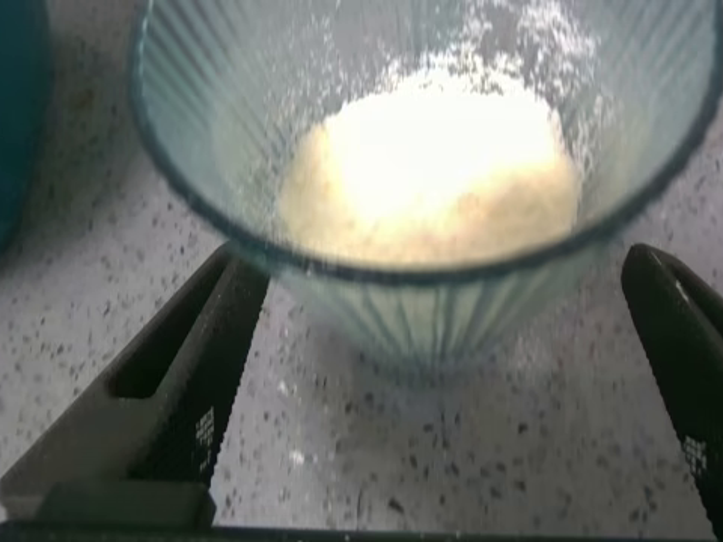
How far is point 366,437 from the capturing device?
0.499 feet

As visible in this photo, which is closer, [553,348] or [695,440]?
[695,440]

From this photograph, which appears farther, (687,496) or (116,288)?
(116,288)

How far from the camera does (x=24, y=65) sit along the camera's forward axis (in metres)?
0.186

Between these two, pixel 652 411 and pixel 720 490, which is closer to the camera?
pixel 720 490

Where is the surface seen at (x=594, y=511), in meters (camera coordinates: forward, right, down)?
(0.135, 0.068, 0.070)

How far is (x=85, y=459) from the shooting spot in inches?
2.73

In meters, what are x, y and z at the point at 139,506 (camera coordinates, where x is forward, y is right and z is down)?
(0.063, -0.028, 0.030)

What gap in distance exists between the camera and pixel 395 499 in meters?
0.145

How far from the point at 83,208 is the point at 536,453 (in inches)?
7.37

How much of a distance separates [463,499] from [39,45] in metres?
0.225

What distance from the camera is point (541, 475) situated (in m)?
0.141

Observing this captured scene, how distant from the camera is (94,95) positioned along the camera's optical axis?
22.0cm

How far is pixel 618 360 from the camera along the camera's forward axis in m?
0.149

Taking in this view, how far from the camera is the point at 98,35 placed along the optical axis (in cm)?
23.3

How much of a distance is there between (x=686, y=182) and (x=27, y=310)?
24.3cm

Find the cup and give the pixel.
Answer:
(439, 309)

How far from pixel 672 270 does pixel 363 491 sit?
105 mm
